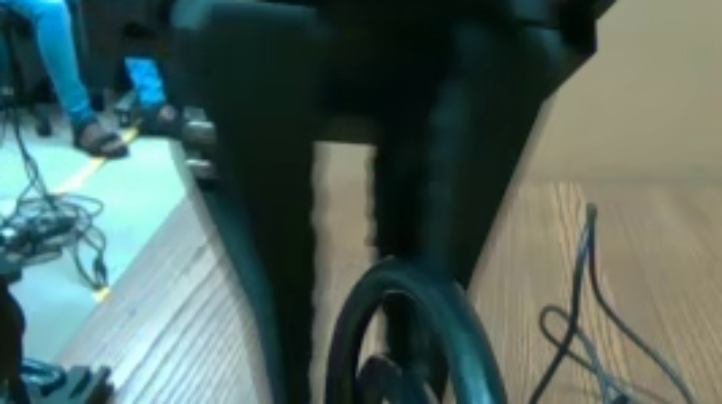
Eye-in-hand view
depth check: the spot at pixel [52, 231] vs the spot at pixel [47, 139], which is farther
the spot at pixel [47, 139]
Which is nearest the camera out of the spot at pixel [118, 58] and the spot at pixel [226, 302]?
the spot at pixel [118, 58]
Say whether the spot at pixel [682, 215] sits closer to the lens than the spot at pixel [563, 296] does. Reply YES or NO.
NO
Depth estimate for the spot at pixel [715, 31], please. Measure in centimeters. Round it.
90 centimeters
